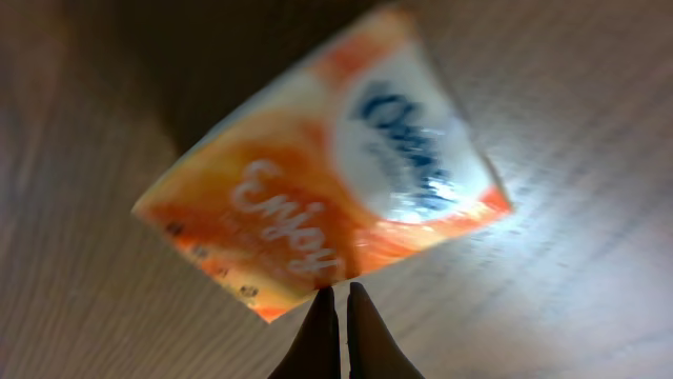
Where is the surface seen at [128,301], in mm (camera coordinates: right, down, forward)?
(-83, 46, 137)

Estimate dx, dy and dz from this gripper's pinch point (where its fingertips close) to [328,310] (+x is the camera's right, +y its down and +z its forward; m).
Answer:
(-0.001, -0.007, -0.017)

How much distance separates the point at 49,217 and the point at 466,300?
0.492ft

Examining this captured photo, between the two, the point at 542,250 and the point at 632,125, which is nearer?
the point at 632,125

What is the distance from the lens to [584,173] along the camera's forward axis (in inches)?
3.75

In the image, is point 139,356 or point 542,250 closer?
point 542,250

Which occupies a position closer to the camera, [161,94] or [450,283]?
[161,94]

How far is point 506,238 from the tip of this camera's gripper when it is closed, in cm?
6.1

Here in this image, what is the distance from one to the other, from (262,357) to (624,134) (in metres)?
0.155

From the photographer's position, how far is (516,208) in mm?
103

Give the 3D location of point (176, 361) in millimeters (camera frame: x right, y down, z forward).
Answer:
(-74, 82, 159)

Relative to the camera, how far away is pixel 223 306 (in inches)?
5.34

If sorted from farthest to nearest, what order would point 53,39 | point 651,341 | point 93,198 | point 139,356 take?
1. point 139,356
2. point 651,341
3. point 93,198
4. point 53,39

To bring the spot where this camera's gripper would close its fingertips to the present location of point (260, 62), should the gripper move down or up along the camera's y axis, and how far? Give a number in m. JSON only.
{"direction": "up", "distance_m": 0.066}

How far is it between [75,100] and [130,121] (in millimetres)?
15

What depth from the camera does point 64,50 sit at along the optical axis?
8.6 centimetres

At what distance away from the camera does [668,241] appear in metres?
0.106

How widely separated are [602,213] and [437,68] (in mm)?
69

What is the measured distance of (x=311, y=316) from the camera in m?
0.075

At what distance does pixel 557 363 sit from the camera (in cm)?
14.3

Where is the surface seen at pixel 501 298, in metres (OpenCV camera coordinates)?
(0.062, 0.041, 0.124)

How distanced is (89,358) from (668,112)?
0.779ft

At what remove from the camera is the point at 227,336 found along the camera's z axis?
0.146m

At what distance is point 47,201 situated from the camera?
112 millimetres

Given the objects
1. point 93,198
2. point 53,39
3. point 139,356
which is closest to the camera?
point 53,39

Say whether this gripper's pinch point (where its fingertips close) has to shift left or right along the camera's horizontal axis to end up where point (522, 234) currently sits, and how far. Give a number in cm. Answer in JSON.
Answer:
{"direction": "right", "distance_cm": 6.0}

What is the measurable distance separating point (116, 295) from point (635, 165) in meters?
0.182
